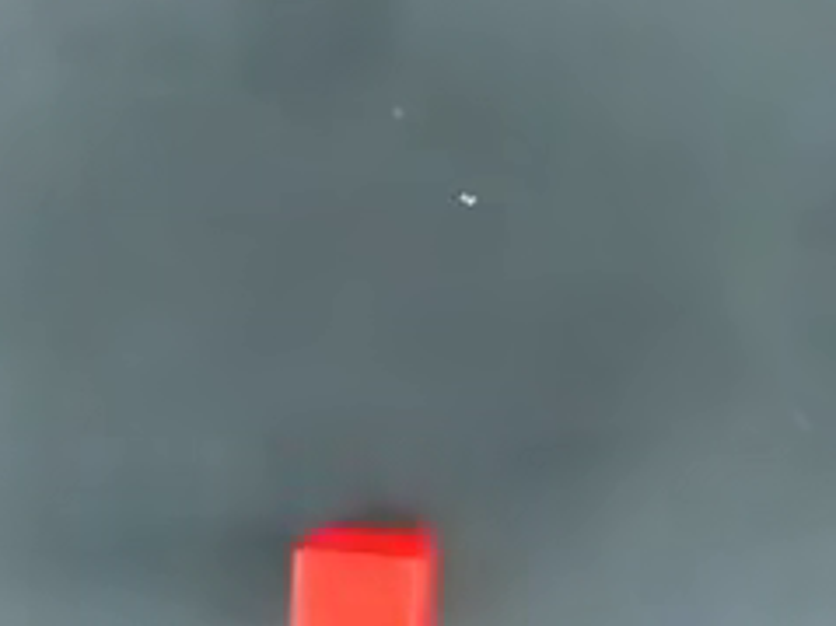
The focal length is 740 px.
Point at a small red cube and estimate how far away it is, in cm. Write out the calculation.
Location: (362, 582)
Edge pixels: (292, 606), (431, 606)
Span in the image = 431 - 292 = 139 px
Real span ~ 3.2 cm
Depth = focal length * real span / span in the image = 740 * 3.2 / 139 = 17.0 cm
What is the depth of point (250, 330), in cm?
20.0
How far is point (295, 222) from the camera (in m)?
0.197
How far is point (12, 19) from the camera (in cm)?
22.1
